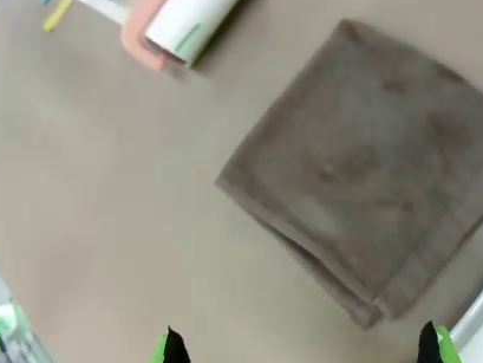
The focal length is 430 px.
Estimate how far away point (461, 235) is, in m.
0.257
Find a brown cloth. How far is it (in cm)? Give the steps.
Location: (380, 196)
Endpoints: (303, 253), (453, 71)
Size in pixels = sqrt((453 - 303)^2 + (253 - 71)^2) = 236 px
Physical size ≈ 16.8 cm
Depth = focal length * physical size / size in pixels = 430 * 16.8 / 236 = 30.6 cm
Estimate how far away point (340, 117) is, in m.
0.307
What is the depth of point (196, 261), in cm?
37.3
